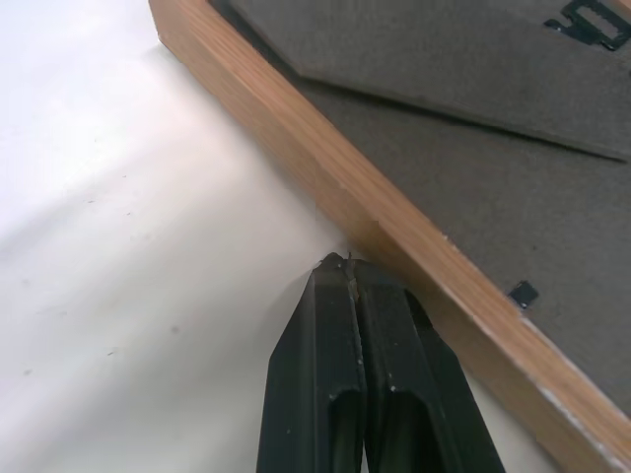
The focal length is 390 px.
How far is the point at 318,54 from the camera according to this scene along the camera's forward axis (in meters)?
0.10

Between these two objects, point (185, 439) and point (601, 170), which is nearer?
point (185, 439)

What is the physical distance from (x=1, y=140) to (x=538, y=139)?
15.1cm

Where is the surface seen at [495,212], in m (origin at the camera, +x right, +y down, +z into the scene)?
(0.046, -0.007, 0.099)

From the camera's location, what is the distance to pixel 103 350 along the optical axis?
88mm

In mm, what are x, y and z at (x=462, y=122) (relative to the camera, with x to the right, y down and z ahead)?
(41, -32, 108)

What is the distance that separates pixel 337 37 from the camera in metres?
0.10

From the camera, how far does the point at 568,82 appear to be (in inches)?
4.77

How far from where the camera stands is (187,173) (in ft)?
0.35

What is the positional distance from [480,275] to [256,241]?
55 millimetres

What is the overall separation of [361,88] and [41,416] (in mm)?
104

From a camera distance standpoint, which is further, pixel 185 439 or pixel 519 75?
pixel 519 75

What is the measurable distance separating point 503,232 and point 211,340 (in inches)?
3.00

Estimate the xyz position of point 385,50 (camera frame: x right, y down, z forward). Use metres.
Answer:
(0.018, -0.049, 0.100)

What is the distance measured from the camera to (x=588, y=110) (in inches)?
4.68

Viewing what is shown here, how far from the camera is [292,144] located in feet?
0.29

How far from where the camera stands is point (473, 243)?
93 millimetres

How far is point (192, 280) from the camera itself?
97 mm

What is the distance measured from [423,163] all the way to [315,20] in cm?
4.6

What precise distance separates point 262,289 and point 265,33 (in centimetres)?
6.4
